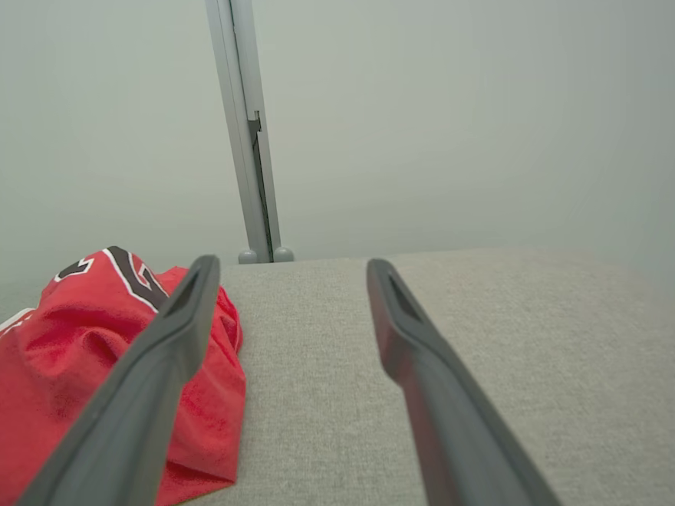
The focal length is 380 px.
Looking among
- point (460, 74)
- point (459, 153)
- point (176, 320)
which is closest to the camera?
point (176, 320)

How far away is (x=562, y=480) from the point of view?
0.200m

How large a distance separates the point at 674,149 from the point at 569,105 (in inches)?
8.01

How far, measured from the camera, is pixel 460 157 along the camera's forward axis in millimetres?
651

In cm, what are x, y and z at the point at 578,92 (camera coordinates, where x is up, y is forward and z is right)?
(25.0, 61.0, 37.3)

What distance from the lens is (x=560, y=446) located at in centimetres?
21.7

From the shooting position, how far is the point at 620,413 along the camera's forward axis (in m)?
0.236

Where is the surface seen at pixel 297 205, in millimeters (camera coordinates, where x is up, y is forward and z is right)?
(87, 684, -72)

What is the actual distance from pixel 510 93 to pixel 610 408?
51.4cm

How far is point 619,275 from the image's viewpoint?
383 mm

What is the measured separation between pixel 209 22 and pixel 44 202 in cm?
46.3

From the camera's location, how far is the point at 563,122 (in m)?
0.630

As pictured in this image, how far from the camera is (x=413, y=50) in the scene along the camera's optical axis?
0.576 meters

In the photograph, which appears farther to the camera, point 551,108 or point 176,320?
point 551,108

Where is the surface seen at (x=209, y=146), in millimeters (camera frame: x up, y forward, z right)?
(184, 630, -222)

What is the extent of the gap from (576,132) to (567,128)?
17 millimetres

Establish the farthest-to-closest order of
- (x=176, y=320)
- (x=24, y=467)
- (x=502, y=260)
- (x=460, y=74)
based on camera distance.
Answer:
(x=460, y=74)
(x=502, y=260)
(x=24, y=467)
(x=176, y=320)

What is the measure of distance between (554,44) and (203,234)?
65.1cm

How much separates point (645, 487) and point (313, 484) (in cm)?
16.7

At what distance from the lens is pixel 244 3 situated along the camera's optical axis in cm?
53.9

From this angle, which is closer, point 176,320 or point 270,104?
point 176,320

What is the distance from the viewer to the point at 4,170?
632mm
